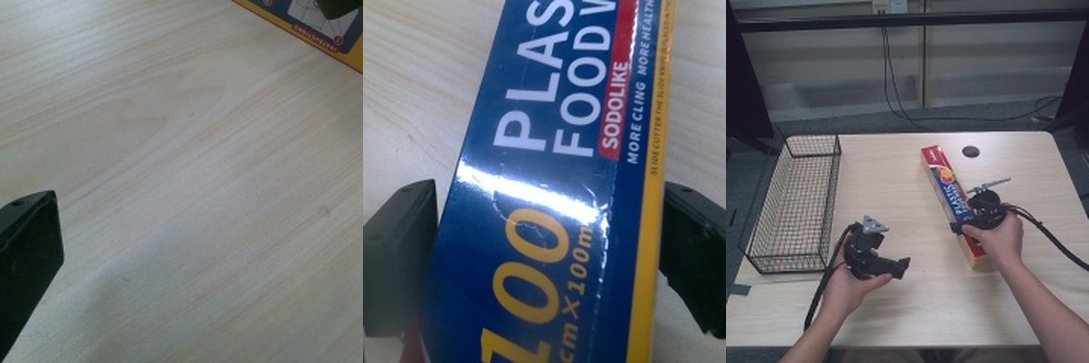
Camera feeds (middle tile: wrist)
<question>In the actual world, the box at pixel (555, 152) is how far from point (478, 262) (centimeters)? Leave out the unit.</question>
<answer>2.8</answer>
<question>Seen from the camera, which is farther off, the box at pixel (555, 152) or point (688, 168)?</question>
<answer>point (688, 168)</answer>
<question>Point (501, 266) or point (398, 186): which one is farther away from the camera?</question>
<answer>point (398, 186)</answer>
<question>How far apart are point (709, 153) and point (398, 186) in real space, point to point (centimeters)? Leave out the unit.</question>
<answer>12.9</answer>
